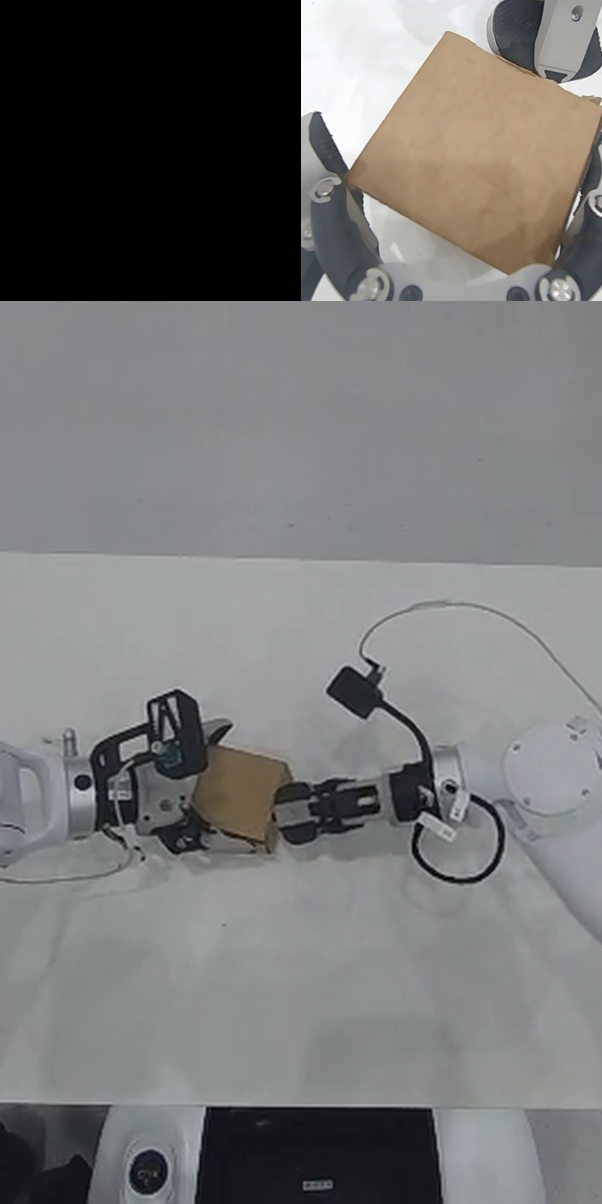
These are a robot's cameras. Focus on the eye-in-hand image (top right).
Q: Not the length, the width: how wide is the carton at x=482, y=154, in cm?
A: Close to 8.3 cm.
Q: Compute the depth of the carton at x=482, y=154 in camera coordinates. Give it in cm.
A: It's 10.1 cm away.
